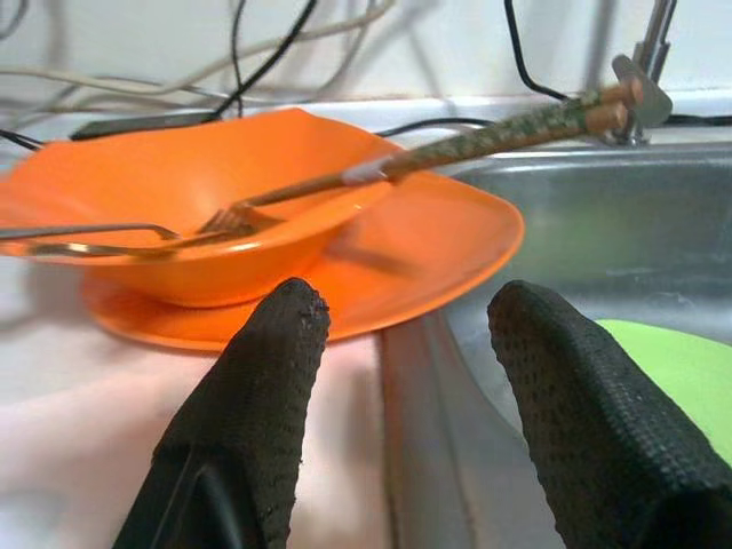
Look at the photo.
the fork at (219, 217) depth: 28.0cm
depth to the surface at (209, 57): 45.0cm
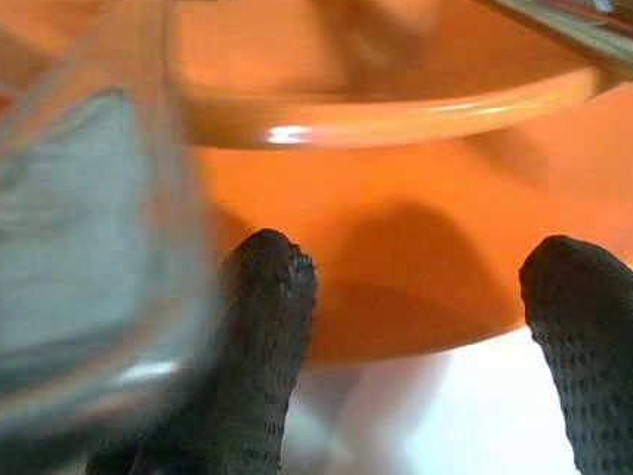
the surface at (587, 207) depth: 12.7cm
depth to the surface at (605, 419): 7.0cm
